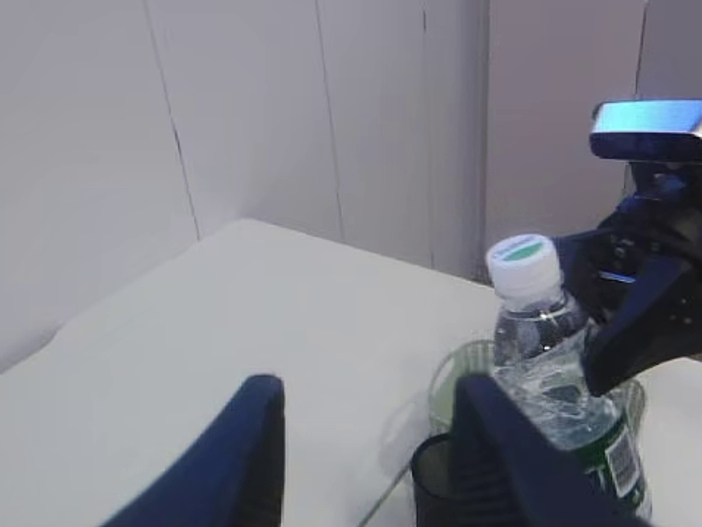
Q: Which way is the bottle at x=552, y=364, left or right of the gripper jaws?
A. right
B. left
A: A
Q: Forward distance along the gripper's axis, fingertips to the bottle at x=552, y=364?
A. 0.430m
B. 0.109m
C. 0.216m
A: C
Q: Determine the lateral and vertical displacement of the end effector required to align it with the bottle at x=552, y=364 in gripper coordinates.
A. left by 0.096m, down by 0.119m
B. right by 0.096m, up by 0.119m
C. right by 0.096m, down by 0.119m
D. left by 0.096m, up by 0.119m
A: C
